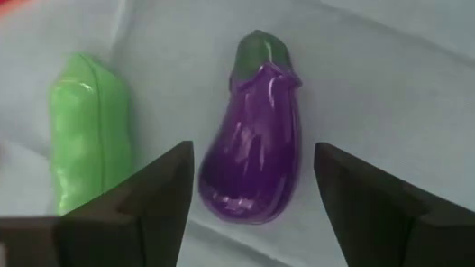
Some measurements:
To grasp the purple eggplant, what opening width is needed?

The physical width of the purple eggplant comes out to 3.0 centimetres.

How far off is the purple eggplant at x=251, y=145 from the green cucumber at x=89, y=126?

Between the green cucumber and the purple eggplant, the distance is 6.5 centimetres.

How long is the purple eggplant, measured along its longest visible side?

The overall length of the purple eggplant works out to 7.1 centimetres.

